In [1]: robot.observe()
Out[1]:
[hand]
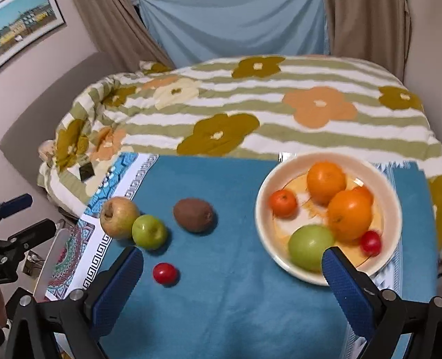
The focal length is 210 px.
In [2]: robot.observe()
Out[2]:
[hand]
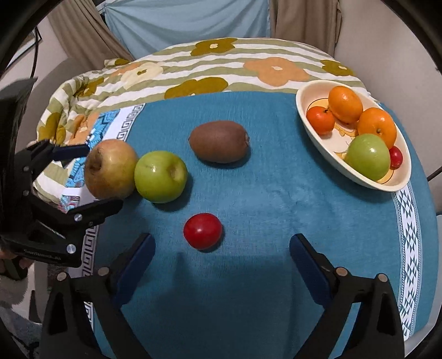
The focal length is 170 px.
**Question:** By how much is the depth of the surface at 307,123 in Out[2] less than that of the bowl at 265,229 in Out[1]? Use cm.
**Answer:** 9.5 cm

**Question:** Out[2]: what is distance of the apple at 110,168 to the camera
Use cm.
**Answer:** around 13.9 cm

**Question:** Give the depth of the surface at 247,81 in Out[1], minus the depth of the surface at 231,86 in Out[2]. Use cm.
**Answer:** 41.2 cm

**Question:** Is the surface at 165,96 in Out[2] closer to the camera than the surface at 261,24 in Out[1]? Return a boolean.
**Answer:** true

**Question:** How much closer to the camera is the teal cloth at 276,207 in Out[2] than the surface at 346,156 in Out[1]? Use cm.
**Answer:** 12.2 cm

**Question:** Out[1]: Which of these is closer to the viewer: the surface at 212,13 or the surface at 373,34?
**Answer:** the surface at 373,34

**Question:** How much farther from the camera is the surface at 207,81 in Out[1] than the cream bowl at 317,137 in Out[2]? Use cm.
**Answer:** 89.3 cm

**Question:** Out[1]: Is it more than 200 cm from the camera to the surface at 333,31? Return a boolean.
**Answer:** false

